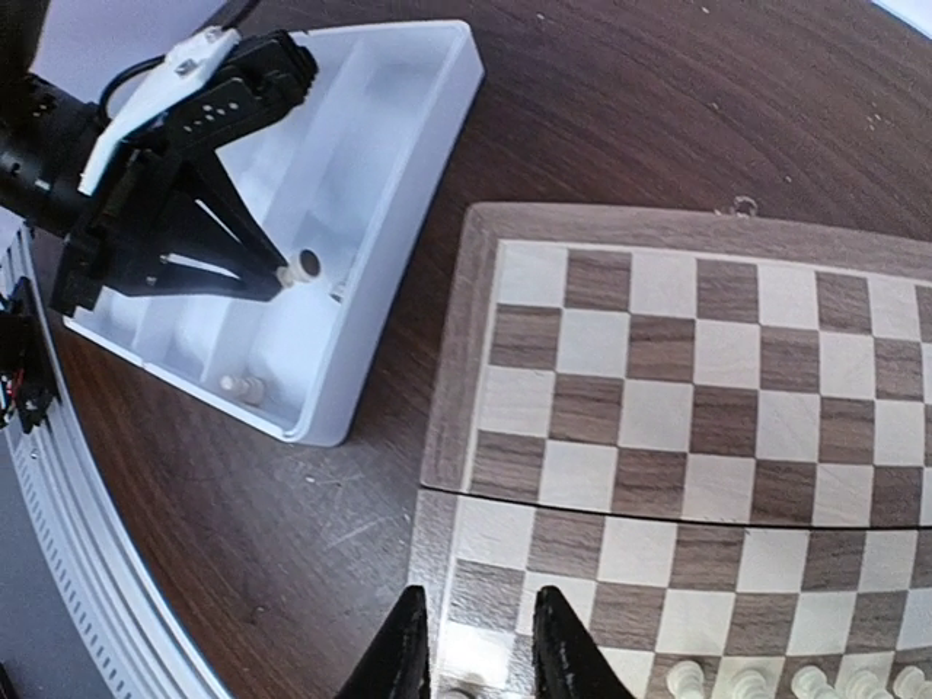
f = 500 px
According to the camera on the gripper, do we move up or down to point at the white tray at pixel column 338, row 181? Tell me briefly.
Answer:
The answer is up.
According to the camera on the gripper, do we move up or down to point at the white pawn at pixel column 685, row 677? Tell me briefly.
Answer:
The answer is down.
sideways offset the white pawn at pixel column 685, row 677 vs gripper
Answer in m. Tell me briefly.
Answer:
Just about 0.085 m to the right.
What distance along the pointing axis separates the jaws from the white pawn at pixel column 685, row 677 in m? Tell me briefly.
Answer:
Roughly 0.028 m ahead of the tips.
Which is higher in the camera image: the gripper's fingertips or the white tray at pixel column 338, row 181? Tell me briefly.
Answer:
In the camera image, the white tray at pixel column 338, row 181 appears higher than the gripper's fingertips.
